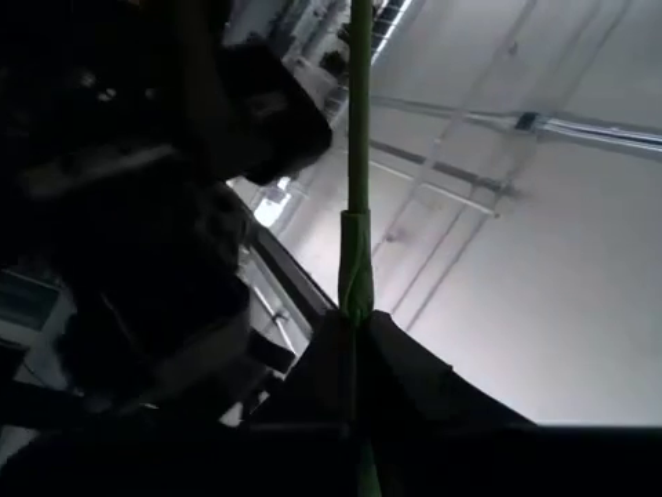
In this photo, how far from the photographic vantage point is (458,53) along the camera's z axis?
3.729 metres

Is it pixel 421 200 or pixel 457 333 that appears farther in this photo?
pixel 421 200

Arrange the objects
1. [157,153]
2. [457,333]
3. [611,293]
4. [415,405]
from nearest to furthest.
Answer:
1. [415,405]
2. [157,153]
3. [611,293]
4. [457,333]

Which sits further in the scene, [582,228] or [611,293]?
[582,228]

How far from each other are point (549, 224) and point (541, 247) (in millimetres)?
149

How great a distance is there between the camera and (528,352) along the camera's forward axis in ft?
7.941

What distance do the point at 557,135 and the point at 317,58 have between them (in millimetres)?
2887

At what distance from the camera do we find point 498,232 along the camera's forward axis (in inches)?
111.94

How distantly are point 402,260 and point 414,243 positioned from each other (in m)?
0.153

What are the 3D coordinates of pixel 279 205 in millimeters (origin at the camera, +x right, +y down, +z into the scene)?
(-518, -430, 4435)

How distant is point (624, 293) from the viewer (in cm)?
220.5

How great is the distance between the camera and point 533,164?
2858 mm

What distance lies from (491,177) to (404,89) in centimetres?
150.1

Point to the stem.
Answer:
(356, 164)

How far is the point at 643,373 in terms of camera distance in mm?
2024

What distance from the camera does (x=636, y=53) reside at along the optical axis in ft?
8.563

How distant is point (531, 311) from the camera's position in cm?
249.6

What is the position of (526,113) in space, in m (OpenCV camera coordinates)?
(1.308, -0.903, 3.031)
